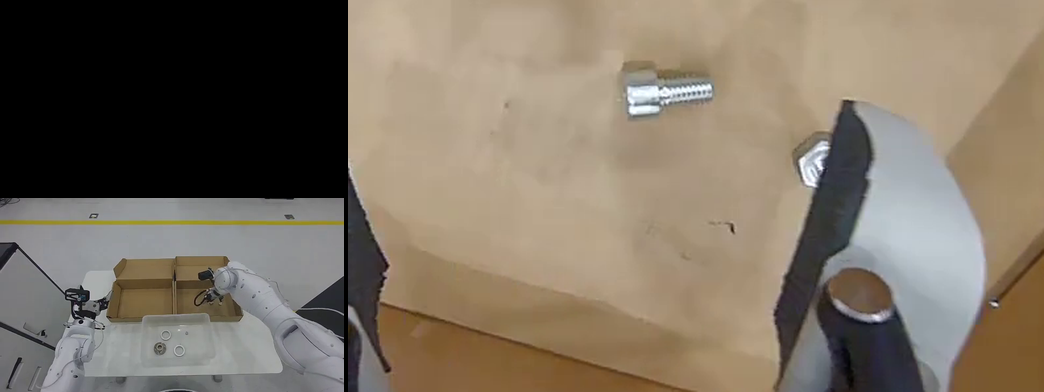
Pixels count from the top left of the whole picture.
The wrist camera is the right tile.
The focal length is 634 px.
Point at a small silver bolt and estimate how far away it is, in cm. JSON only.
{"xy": [669, 96], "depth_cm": 15.1}
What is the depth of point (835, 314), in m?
0.083
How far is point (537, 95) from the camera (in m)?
0.160
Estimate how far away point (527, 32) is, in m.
0.152
